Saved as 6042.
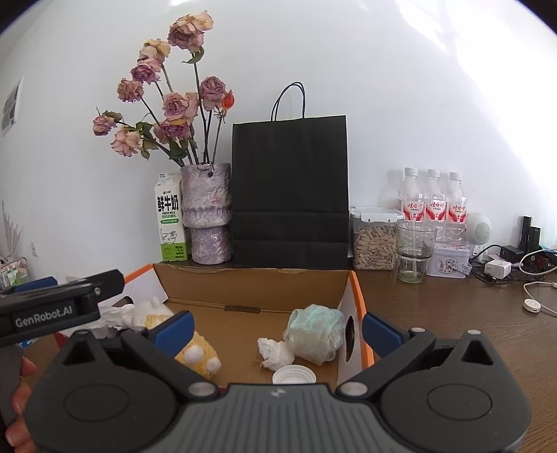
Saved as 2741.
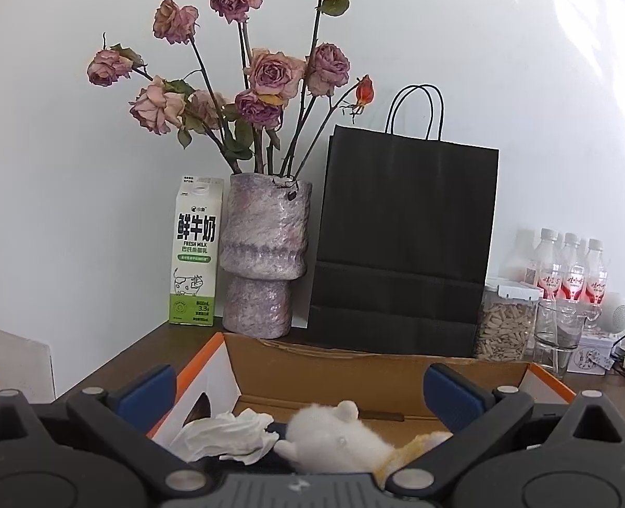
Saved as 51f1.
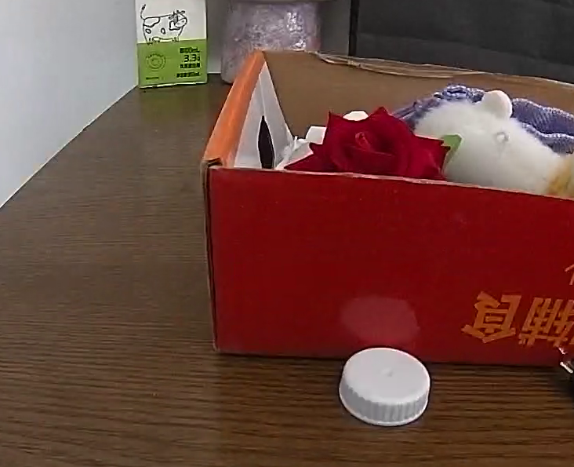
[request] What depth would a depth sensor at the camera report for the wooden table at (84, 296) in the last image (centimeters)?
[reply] 24
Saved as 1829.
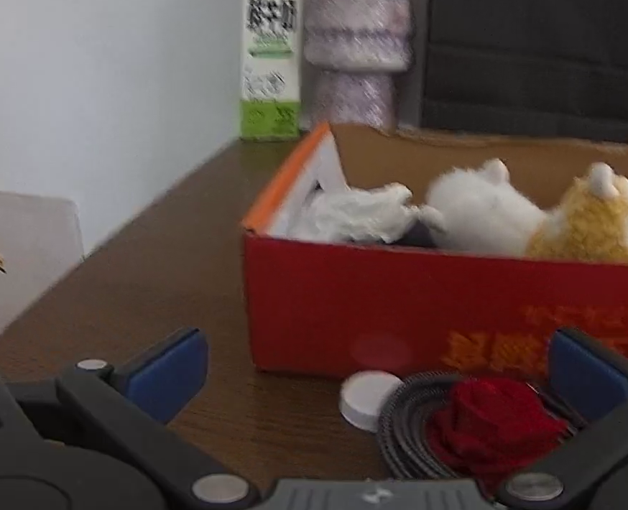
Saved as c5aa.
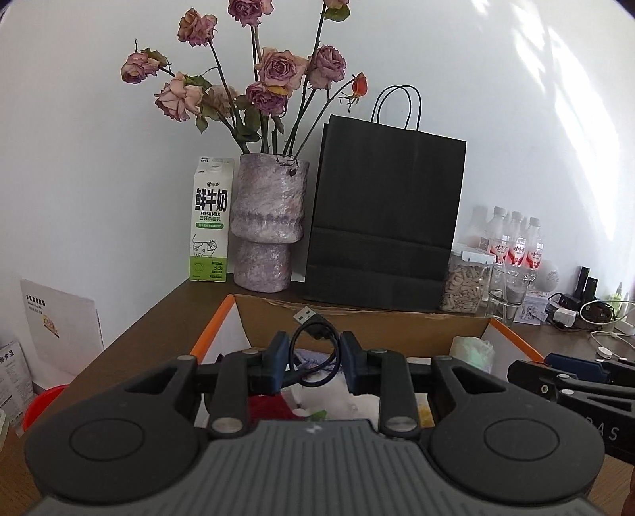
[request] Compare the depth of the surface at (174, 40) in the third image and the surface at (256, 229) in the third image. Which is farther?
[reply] surface at (174, 40) in the third image
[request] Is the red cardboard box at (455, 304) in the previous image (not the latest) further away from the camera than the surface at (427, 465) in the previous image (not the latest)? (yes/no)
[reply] Yes
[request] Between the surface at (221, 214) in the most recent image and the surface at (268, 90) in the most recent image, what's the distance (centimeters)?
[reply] 25
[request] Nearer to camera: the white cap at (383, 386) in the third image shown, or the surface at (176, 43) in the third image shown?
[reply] white cap at (383, 386) in the third image shown
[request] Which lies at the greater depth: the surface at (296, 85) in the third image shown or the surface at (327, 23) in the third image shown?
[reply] surface at (327, 23) in the third image shown
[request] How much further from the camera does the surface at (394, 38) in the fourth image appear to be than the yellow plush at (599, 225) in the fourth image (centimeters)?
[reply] 37
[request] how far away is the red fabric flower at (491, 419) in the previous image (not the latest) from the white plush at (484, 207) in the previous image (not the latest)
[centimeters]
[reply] 13
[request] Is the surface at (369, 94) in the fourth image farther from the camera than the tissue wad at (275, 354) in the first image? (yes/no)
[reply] Yes
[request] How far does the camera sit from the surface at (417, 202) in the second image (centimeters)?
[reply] 55
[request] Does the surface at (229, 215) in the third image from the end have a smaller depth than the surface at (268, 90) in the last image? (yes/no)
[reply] Yes
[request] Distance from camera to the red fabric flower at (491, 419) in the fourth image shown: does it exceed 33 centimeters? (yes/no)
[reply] No
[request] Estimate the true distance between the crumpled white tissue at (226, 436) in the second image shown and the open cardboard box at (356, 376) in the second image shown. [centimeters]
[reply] 18
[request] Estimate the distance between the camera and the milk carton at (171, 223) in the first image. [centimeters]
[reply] 63
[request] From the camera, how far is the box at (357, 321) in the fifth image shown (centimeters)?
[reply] 33
